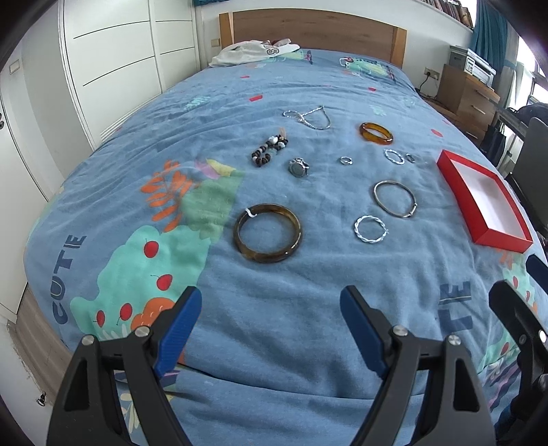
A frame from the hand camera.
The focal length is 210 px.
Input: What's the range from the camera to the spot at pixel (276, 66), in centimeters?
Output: 89.8 centimeters
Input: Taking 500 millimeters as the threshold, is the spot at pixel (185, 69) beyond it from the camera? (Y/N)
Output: Y
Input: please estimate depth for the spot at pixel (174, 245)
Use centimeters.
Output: 23.0 centimeters
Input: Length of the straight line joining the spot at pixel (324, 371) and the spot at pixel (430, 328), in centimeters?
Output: 12.3 centimeters
